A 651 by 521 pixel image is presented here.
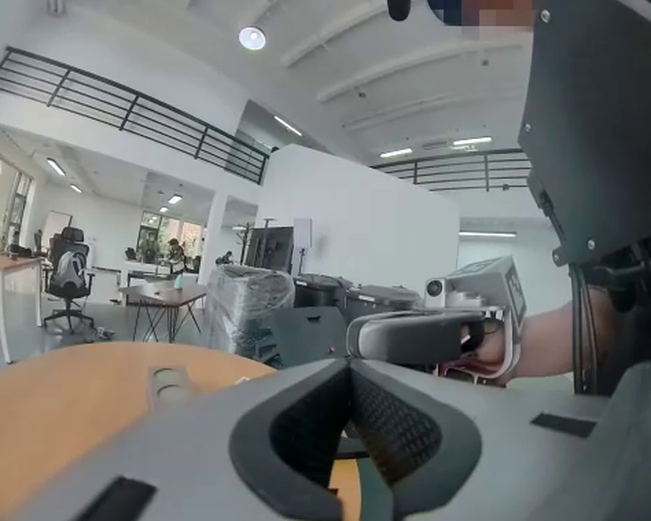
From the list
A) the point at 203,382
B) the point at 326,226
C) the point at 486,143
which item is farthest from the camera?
the point at 486,143

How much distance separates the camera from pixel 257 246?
14.563 ft

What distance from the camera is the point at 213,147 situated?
4.917 m

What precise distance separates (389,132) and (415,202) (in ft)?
21.357

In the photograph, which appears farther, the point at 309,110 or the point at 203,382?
the point at 309,110

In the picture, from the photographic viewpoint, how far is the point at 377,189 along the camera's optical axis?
3.432m

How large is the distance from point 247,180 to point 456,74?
7043 mm

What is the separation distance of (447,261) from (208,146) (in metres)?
6.210

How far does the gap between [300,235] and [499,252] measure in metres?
5.046

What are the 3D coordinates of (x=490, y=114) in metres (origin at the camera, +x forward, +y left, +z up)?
(4.849, -5.614, 5.050)

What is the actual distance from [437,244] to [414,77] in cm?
593.2

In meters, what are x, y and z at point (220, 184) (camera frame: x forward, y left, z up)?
(5.136, 2.865, 2.003)

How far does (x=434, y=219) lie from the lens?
108.72 inches

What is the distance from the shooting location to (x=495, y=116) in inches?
189.13

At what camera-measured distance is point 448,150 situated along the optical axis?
22.786ft

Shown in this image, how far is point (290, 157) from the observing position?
17.185 feet

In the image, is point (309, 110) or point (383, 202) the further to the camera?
point (309, 110)

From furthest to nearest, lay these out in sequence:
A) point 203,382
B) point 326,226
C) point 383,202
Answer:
point 326,226 > point 383,202 > point 203,382

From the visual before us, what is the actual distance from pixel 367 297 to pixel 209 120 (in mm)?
6207

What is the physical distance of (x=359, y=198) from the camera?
365.4 cm

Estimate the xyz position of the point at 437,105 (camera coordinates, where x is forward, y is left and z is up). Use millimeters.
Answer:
(5320, -3687, 5277)

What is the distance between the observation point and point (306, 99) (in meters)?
6.417
